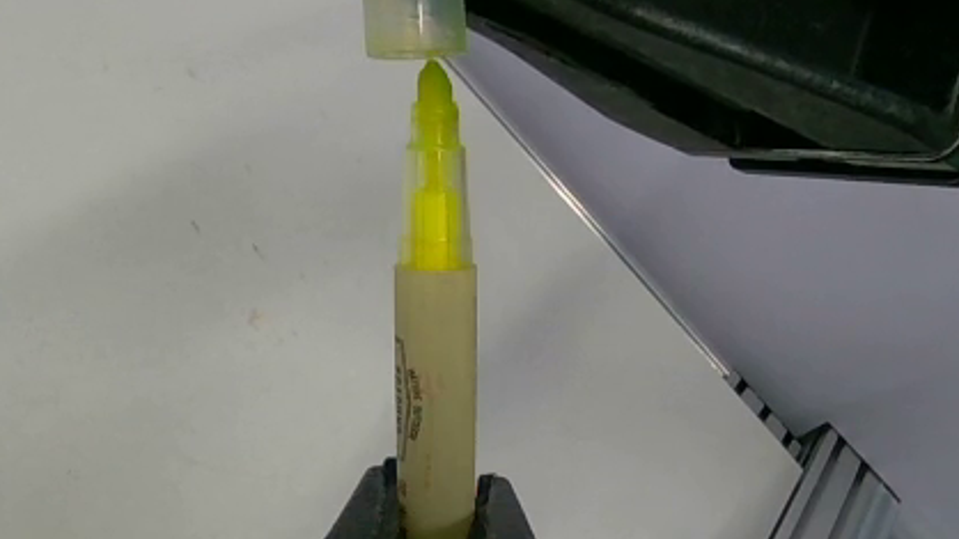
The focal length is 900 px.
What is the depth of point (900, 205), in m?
0.642
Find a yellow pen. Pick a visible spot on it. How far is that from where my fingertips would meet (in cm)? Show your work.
Where the fingertips would meet: pixel (449, 493), depth: about 14.9 cm
Yellow pen: pixel (434, 271), depth: about 11.6 cm
Ahead = object depth - fingertip depth = 11.6 - 14.9 = -3.3 cm
Right of the fingertips: about -0.1 cm
Down from the fingertips: about -3.2 cm
Distance = sqrt(ahead^2 + right^2 + down^2) = sqrt((-3.3)^2 + (-0.1)^2 + (-3.2)^2) = 4.6 cm
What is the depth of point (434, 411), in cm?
12.0
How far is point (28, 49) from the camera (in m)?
0.504
